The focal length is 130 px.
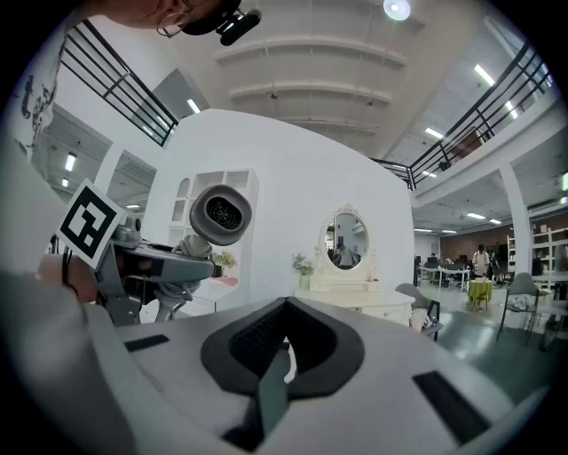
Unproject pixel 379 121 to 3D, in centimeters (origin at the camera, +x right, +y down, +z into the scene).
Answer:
(324.3, -376.0, 332.3)

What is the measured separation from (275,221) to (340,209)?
671 millimetres

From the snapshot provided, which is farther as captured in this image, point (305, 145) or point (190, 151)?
point (190, 151)

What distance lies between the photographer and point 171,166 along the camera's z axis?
1.673 m

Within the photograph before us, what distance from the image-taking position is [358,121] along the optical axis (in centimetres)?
359.5

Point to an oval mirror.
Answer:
(347, 239)

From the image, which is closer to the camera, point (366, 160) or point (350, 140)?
point (366, 160)

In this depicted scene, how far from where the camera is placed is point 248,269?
1301 mm

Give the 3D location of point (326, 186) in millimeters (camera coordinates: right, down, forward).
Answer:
(434, -469, 1374)

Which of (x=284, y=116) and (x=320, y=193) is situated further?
(x=284, y=116)

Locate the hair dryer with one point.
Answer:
(220, 213)

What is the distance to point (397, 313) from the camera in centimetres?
73.6

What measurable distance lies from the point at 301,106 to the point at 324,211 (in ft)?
14.530

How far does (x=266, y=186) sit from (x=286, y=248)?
717 millimetres

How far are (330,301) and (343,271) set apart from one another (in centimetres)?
42.1

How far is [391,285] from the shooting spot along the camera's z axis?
3.786 ft

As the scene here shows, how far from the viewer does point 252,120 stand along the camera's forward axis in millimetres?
1657

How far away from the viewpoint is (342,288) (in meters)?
1.165

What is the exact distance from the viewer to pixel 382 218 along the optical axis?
126.5 centimetres
